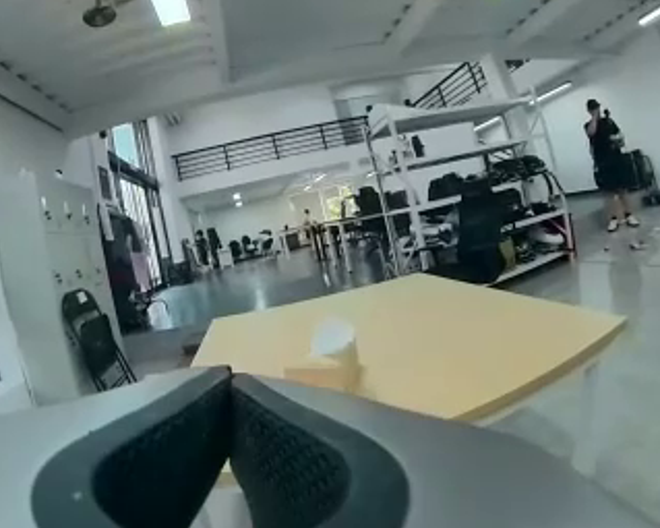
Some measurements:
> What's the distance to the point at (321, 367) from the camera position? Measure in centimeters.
59 centimeters
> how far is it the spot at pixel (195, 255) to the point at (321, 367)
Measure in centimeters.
389 centimeters
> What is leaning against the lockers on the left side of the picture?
It looks like a black folding chair.
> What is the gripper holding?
The gripper doesn't appear to be holding anything.
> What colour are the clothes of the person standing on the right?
Black
